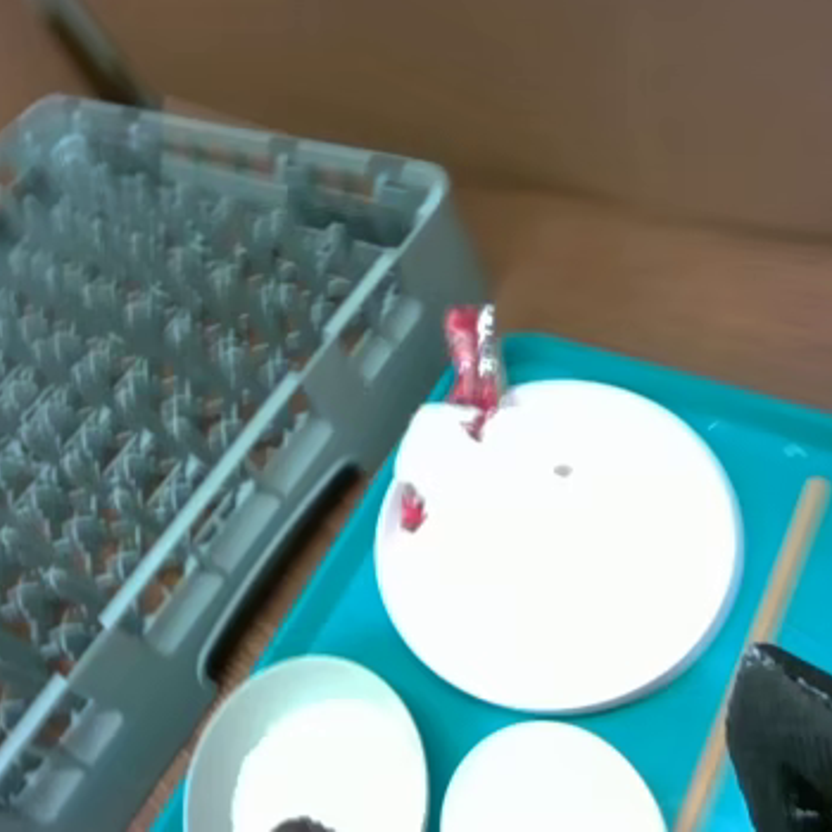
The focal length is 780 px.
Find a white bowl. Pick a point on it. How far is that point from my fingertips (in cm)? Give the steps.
Where the fingertips would meet: at (355, 684), depth ≈ 9.5 cm
White bowl: at (345, 711), depth ≈ 39.8 cm
Ahead = object depth − fingertip depth = 39.8 − 9.5 = 30.3 cm
Right of the fingertips ≈ -0.6 cm
Down from the fingertips ≈ 12.6 cm
Distance = √(ahead² + right² + down²) = √(30.3² + (-0.6)² + 12.6²) = 32.8 cm
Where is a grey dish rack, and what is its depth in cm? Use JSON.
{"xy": [13, 464], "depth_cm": 58.9}
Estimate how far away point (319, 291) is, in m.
0.578
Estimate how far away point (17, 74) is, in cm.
89.4
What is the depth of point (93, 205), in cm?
74.7
